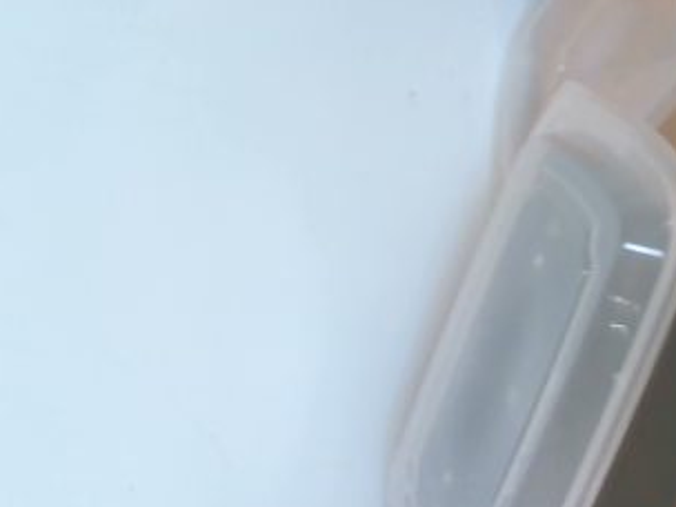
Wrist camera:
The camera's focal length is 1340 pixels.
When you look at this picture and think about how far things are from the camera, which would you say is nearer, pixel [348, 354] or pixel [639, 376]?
pixel [639, 376]
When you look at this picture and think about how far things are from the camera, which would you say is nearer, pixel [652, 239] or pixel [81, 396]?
pixel [652, 239]
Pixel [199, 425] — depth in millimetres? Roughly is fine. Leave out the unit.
640
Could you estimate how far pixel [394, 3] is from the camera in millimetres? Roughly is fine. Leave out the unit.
729
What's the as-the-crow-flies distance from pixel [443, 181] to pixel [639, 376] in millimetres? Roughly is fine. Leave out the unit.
276
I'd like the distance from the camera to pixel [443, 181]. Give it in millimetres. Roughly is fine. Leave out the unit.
721
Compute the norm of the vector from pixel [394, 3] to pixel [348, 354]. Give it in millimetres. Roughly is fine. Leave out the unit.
196
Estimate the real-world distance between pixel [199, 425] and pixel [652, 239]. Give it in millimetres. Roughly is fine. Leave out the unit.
259
